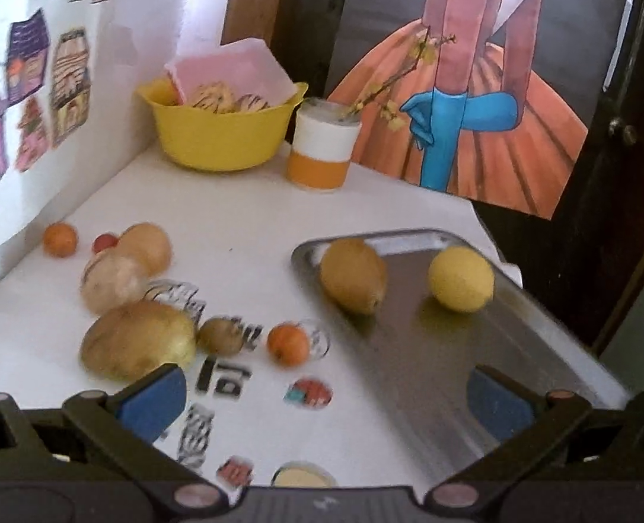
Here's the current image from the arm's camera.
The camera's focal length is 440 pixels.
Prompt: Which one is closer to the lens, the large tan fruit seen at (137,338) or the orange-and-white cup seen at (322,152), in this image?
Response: the large tan fruit

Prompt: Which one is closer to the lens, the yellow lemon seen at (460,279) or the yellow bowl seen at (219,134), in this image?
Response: the yellow lemon

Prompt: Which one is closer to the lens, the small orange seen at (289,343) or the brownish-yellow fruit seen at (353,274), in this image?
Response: the small orange

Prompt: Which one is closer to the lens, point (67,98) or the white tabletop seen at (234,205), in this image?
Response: point (67,98)

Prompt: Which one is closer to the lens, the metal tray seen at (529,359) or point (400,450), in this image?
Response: point (400,450)

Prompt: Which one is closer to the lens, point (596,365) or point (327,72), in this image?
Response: point (596,365)

